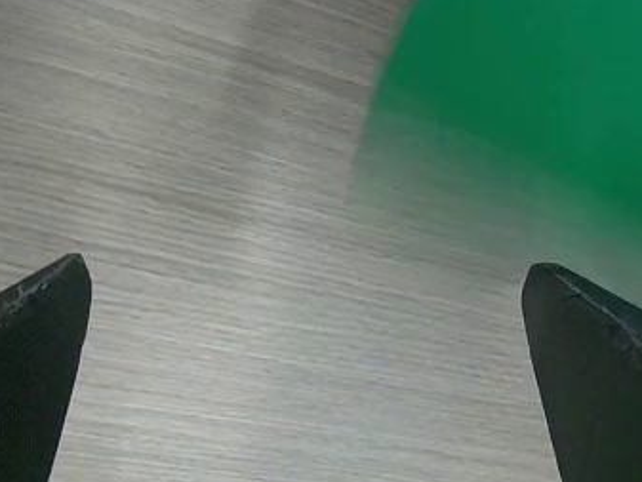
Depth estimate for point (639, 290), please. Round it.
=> 37 cm.
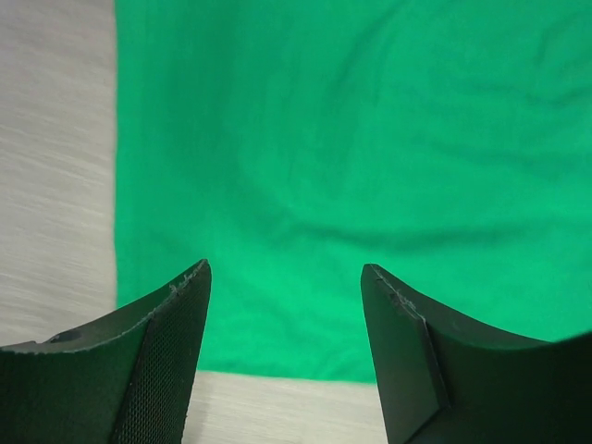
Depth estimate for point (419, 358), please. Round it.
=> 8 cm.
